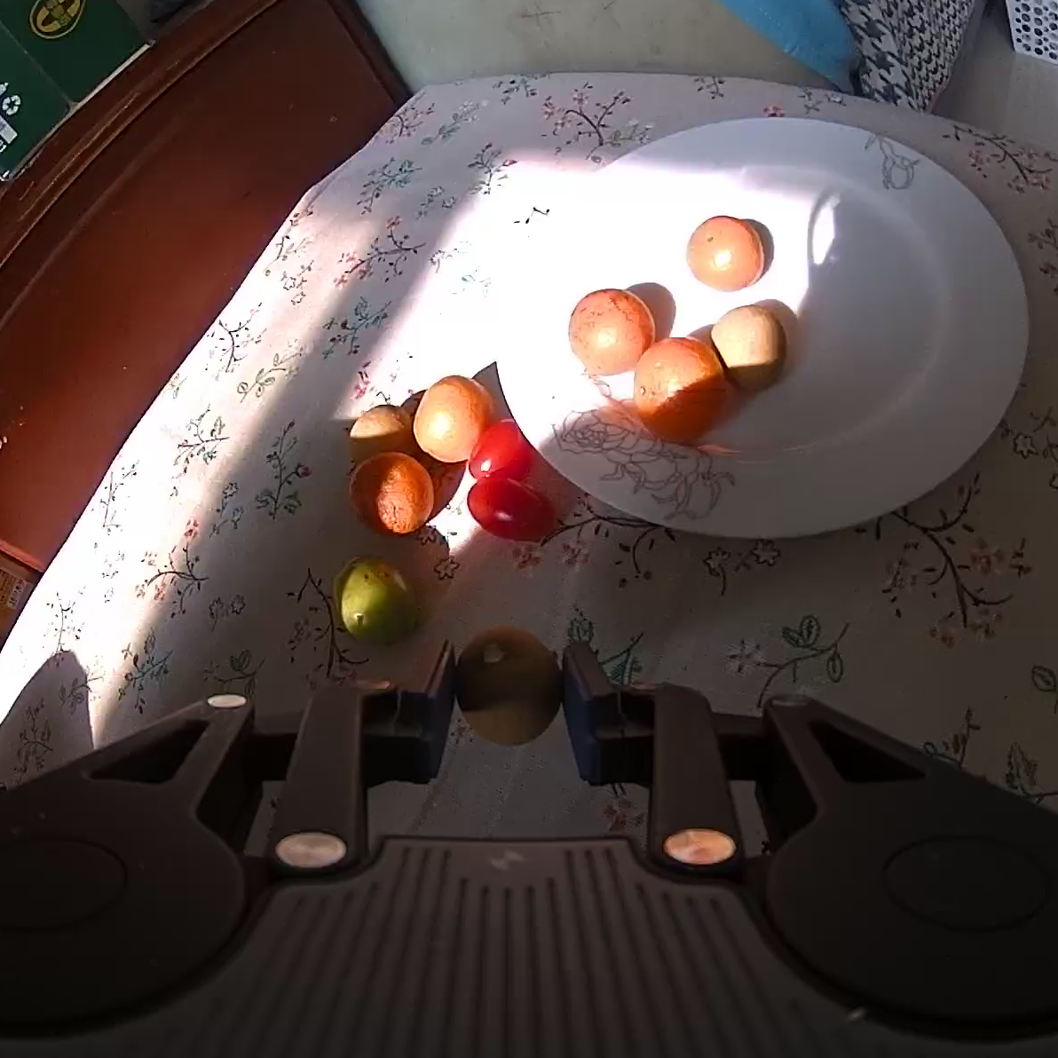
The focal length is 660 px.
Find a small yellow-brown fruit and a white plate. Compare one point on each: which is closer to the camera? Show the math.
Small yellow-brown fruit: at (510, 686), depth ≈ 13.1 cm
White plate: at (911, 278), depth ≈ 20.0 cm
Compare the depths: 13.1 < 20.0
Closer to the camera: small yellow-brown fruit
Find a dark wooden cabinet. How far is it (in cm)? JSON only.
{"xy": [97, 258], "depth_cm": 32.7}
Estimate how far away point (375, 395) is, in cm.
29.6
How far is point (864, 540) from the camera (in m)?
0.179
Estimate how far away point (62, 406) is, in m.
0.346
